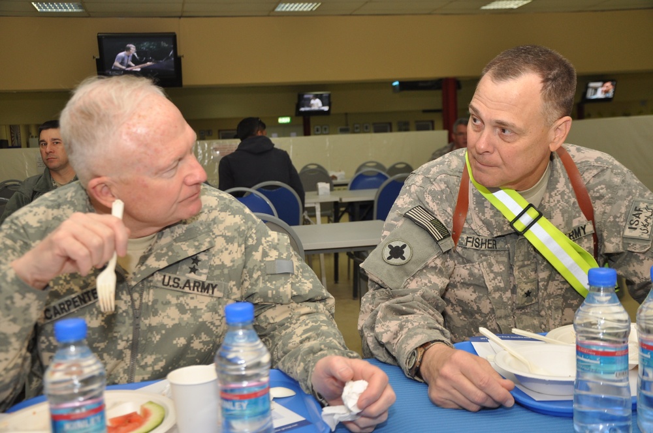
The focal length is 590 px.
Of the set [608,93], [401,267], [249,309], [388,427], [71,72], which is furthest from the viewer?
[608,93]

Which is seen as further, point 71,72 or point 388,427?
point 71,72

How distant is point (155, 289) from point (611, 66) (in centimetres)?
1000

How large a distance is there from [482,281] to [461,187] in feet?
0.87

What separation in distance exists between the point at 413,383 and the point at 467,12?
28.8ft

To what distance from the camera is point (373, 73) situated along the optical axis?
360 inches

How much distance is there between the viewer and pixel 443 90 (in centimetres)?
974

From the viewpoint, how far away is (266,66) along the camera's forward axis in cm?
882

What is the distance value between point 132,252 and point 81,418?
0.62 meters

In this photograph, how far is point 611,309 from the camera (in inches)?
37.8

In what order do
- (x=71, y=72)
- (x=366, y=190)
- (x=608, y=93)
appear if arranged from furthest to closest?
(x=608, y=93) > (x=71, y=72) > (x=366, y=190)

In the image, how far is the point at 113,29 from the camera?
834 cm

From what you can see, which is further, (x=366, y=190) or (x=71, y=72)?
(x=71, y=72)

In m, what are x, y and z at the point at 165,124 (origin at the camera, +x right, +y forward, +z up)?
(-0.33, 1.20, 0.19)

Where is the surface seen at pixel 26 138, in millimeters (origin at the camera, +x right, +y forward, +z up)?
(-5732, 11320, 1491)

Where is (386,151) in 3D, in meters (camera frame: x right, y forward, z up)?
(1.00, 9.84, 1.08)

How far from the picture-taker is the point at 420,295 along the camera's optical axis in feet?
4.80

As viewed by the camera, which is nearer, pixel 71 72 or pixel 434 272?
pixel 434 272

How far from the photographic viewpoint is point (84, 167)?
1223 millimetres

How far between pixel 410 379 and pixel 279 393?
29cm

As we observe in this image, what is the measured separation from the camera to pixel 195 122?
41.8 ft

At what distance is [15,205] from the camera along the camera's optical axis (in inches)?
145

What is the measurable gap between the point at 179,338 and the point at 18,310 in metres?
0.38
